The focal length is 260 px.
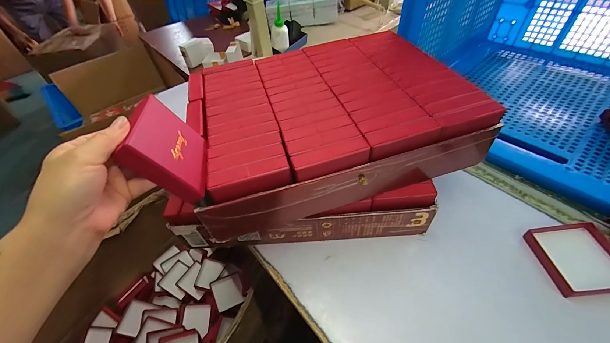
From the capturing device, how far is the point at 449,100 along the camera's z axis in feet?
1.112

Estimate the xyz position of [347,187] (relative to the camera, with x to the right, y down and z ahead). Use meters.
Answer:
(0.053, 0.020, 0.330)

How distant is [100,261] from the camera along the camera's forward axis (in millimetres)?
892

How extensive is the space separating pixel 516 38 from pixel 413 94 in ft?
2.260

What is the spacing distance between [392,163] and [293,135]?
12.5cm

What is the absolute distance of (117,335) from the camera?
761mm

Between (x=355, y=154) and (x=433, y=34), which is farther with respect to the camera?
(x=433, y=34)

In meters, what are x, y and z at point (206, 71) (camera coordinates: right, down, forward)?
(-0.173, -0.176, 0.458)

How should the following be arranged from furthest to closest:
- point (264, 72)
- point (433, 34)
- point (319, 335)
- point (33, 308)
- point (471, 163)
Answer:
point (433, 34)
point (264, 72)
point (471, 163)
point (319, 335)
point (33, 308)

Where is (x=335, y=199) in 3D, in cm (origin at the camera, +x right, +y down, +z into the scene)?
(4.0, 3.7, 34.5)

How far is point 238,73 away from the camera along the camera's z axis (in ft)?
1.446

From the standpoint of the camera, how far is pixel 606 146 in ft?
1.642

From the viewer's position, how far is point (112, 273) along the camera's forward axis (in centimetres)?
91.1

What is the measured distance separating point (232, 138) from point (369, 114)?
17.8 centimetres

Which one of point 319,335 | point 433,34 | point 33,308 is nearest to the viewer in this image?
point 33,308

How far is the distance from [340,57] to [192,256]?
822mm

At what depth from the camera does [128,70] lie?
1.227 m

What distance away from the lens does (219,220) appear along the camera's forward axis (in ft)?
0.997

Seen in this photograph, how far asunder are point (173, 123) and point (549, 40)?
38.57 inches

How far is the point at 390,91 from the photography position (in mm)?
371

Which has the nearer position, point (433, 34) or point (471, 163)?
point (471, 163)

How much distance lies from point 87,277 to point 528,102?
1372 millimetres

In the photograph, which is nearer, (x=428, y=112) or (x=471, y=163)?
(x=428, y=112)
